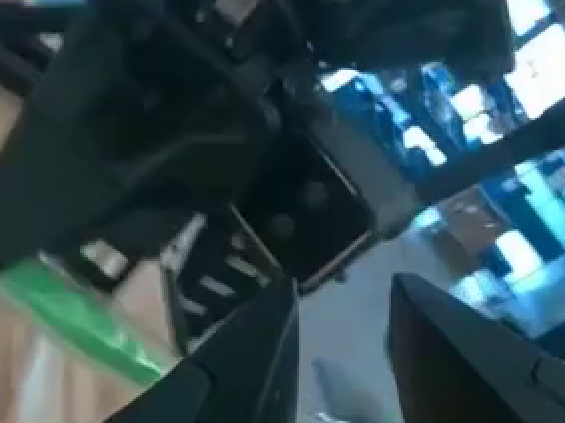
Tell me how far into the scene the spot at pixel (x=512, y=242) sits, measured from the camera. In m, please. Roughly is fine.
4.68 metres
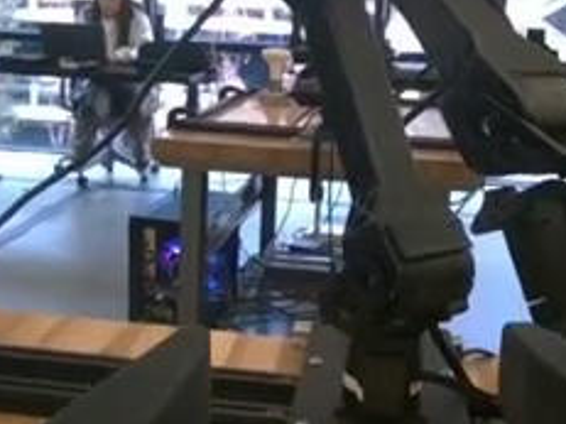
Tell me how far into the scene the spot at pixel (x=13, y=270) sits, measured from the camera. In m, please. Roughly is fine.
3.12 metres
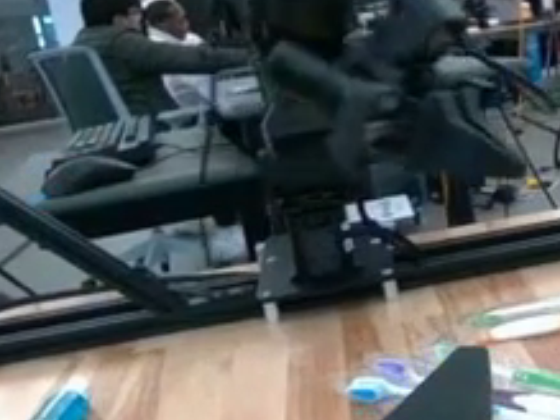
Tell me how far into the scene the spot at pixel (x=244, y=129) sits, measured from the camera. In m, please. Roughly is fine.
1.21 metres
